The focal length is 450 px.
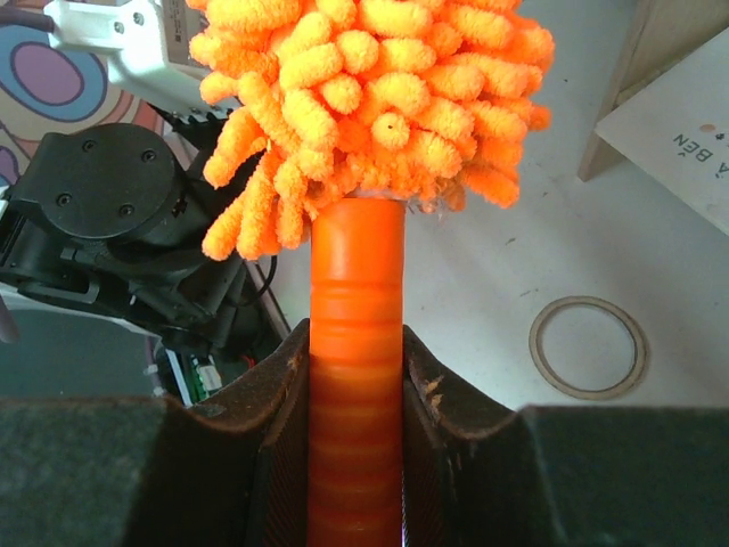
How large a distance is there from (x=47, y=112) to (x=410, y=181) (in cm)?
58.1

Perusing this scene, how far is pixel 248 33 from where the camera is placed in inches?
4.01

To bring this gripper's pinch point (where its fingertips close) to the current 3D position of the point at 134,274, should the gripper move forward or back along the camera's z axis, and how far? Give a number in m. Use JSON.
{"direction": "forward", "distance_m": 0.066}

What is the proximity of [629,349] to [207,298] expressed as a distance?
0.346m

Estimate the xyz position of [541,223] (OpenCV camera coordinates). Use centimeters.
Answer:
(17.7, -5.4, 44.7)

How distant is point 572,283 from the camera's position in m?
0.418

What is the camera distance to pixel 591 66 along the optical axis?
50.2cm

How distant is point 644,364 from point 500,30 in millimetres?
371

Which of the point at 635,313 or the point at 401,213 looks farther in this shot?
the point at 635,313

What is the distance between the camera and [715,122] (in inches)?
11.82

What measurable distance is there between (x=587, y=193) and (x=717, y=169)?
0.524ft

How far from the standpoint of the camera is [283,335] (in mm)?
462

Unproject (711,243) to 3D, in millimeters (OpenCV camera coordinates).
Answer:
(314, -32, 404)

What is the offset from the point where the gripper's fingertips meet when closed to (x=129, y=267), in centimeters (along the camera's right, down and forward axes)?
(-10.8, -2.3, 6.0)

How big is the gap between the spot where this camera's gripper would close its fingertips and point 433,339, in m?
0.290

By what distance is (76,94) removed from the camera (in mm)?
515

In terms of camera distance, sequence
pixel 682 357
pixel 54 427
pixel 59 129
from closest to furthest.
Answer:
pixel 54 427 < pixel 682 357 < pixel 59 129

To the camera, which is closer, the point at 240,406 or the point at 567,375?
the point at 240,406

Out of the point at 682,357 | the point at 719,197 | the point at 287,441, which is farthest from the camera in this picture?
the point at 682,357

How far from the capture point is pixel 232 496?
0.055 m

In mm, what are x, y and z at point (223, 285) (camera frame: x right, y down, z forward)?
(-85, 4, 276)

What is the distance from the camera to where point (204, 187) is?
10.42 inches

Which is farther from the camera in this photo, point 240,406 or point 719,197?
point 719,197

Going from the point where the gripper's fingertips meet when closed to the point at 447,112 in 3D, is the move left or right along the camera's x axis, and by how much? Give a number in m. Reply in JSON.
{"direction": "right", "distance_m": 0.019}

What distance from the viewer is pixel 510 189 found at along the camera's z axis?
11.5 centimetres

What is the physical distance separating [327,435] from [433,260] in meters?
0.365

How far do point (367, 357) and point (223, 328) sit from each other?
0.273 meters
